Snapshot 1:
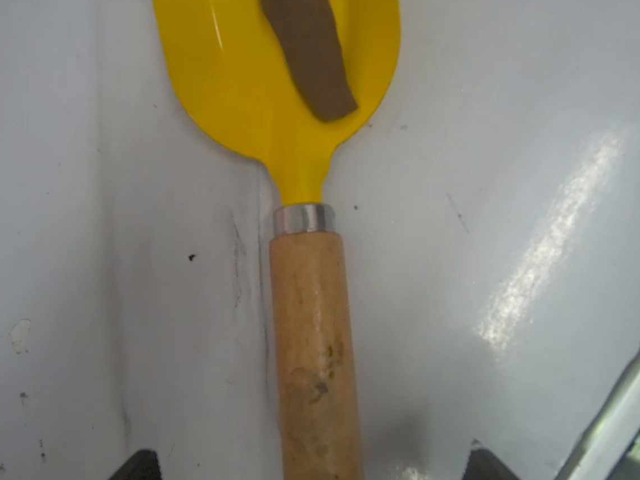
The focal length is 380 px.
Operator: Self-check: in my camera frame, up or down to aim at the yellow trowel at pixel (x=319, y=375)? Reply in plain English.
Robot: To face the yellow trowel at pixel (x=319, y=375) head-on, the arm should shift in its camera frame up.
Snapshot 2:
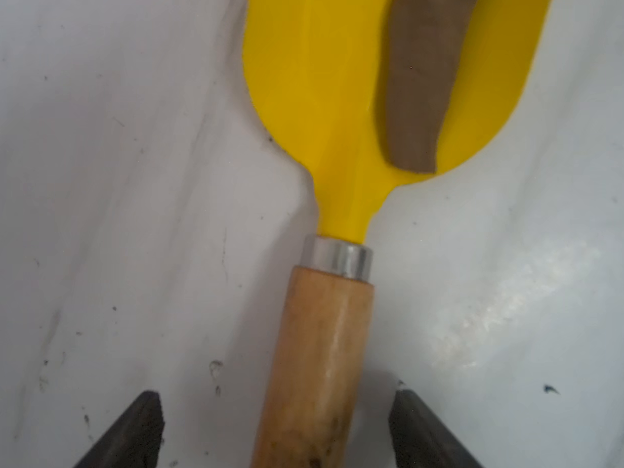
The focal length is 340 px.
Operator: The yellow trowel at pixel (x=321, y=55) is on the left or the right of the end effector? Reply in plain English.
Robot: Horizontally, the yellow trowel at pixel (x=321, y=55) is offset from the gripper to the right.
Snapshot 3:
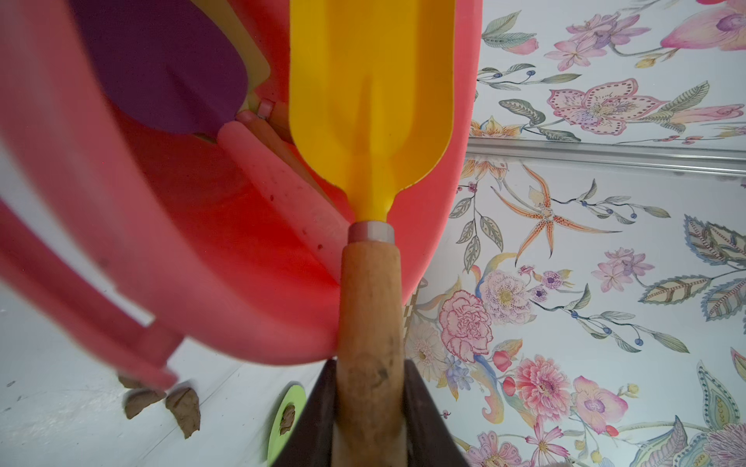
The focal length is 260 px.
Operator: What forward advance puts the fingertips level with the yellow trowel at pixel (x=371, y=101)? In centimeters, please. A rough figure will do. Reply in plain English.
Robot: Ignoring sideways offset, the yellow trowel at pixel (x=371, y=101) is ahead of the fingertips along the gripper's pointing direction by 5 cm.
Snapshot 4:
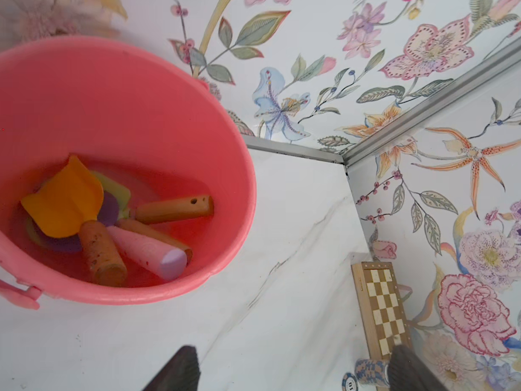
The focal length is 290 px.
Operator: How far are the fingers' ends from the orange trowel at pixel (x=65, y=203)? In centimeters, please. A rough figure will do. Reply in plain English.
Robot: The gap from the gripper tips to the orange trowel at pixel (x=65, y=203) is around 31 cm.
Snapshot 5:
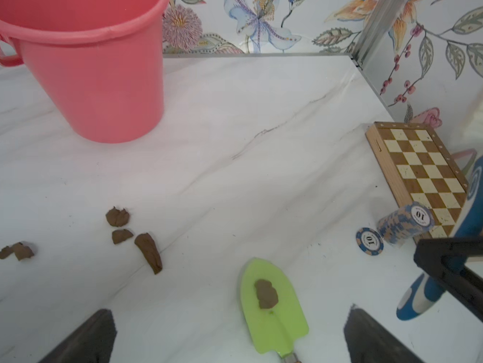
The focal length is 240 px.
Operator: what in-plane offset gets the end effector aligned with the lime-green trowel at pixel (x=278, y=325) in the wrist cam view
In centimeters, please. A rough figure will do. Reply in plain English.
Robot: The lateral and vertical move bringing the gripper in line with the lime-green trowel at pixel (x=278, y=325) is 6 cm to the right and 18 cm down.
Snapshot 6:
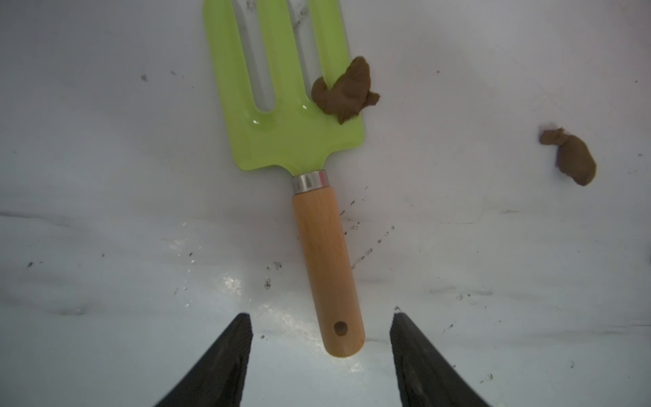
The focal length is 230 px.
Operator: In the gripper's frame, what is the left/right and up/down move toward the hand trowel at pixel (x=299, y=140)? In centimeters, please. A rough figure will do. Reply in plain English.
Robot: Before approaching the hand trowel at pixel (x=299, y=140), the arm must first move 1 cm to the left and 6 cm up.
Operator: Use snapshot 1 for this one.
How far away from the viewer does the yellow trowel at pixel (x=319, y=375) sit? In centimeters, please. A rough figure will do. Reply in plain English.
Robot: The yellow trowel at pixel (x=319, y=375) lies at roughly 10 cm from the camera.
